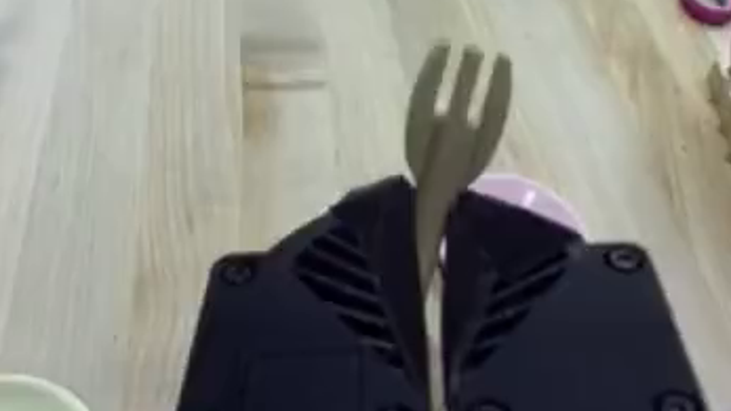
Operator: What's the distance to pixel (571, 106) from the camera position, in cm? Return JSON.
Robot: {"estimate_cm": 44.5}
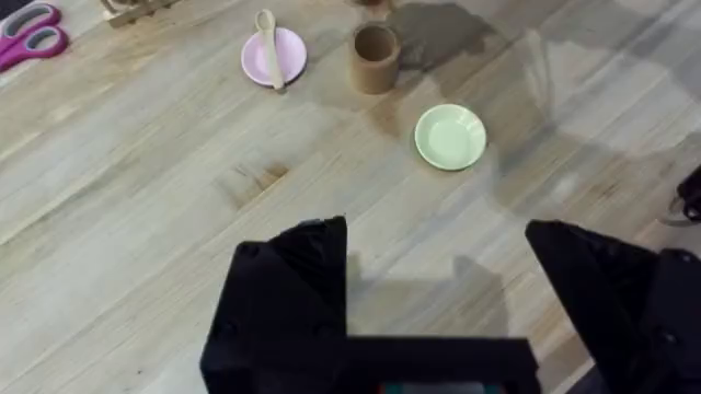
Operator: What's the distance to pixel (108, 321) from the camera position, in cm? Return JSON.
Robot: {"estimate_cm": 42.1}
